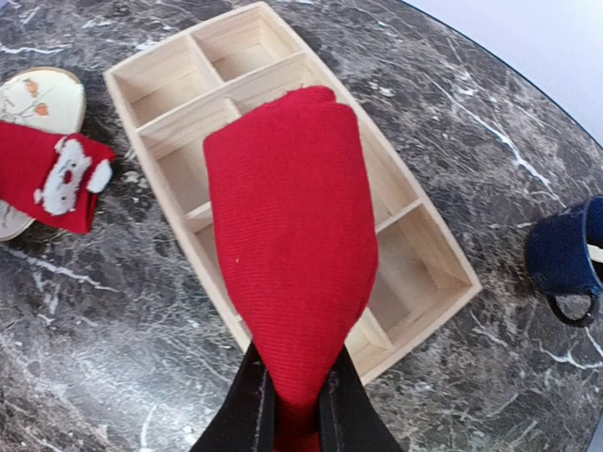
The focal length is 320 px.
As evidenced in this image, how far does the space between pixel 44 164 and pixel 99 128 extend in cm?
6.7

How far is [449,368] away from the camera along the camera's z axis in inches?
9.39

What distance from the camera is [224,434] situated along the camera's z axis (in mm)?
42

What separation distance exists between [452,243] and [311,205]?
183 mm

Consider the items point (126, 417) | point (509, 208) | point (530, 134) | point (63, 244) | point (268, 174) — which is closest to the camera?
point (268, 174)

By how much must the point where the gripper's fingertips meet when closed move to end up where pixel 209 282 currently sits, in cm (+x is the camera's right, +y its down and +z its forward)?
(-5.1, 0.4, 10.9)

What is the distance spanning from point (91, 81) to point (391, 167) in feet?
1.031

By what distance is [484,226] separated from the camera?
0.272 metres

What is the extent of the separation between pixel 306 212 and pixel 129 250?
0.744 feet

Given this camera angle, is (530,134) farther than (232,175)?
Yes

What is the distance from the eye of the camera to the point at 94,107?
0.888 ft

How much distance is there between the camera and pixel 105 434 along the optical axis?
20.2 centimetres

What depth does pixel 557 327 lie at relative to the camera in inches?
9.99

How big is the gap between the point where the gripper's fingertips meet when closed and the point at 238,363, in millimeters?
170

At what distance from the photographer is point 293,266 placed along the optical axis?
0.060 metres

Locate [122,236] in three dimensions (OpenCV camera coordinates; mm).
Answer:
(-142, 8, 244)

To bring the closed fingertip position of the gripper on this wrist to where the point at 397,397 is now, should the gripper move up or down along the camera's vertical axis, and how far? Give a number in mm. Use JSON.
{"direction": "down", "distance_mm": 110}

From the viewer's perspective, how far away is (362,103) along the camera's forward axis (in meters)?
0.292

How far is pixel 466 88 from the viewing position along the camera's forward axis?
312 mm

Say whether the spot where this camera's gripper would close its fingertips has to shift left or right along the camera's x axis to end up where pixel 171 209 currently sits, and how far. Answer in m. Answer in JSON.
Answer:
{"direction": "left", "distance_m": 0.079}

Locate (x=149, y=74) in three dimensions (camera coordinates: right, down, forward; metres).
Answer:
(-0.128, -0.137, 0.249)

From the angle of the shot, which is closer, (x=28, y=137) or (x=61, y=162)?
(x=61, y=162)

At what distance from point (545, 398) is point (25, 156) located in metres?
0.578

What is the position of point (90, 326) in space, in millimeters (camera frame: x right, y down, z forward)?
(-167, 82, 224)

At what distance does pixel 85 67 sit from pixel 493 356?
51.7cm

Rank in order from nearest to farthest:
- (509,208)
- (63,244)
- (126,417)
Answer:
(126,417)
(63,244)
(509,208)
